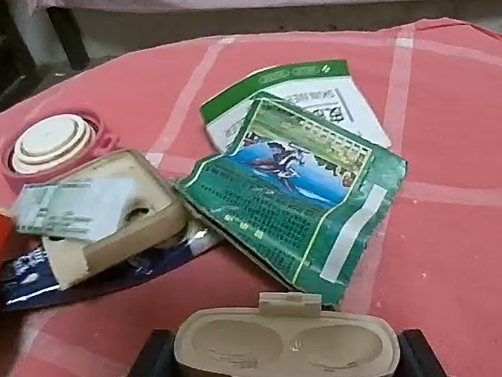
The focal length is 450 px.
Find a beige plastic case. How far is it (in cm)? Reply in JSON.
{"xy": [285, 353], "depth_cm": 10.7}
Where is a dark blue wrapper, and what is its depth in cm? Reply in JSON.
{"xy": [42, 280], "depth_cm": 13.4}
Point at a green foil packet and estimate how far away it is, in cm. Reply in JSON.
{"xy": [307, 202], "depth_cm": 15.0}
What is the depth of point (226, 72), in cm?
23.1
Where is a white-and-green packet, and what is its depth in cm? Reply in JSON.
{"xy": [287, 90], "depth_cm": 18.6}
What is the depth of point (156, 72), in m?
0.246
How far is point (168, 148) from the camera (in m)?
0.204
